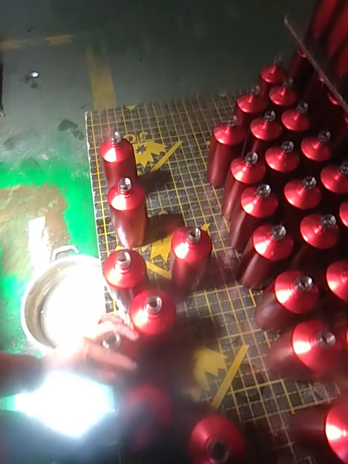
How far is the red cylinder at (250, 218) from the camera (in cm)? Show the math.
Edge pixels: (275, 194), (230, 245)
Actual size ~ 15.6 cm
Apparent size = sqrt((275 - 230)**2 + (245 - 194)**2) = 68 px
Focal length ~ 310 px
Distance = focal length * actual size / apparent size = 310 * 15.6 / 68 = 71.1 cm
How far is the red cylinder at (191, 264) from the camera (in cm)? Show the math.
Edge pixels: (193, 227), (188, 294)
Actual size ~ 14.1 cm
Apparent size = sqrt((193 - 188)**2 + (294 - 227)**2) = 67 px
Distance = focal length * actual size / apparent size = 310 * 14.1 / 67 = 65.2 cm
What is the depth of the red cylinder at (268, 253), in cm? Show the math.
Edge pixels: (283, 225), (246, 287)
Actual size ~ 15.5 cm
Apparent size = sqrt((283 - 246)**2 + (287 - 225)**2) = 72 px
Distance = focal length * actual size / apparent size = 310 * 15.5 / 72 = 66.7 cm
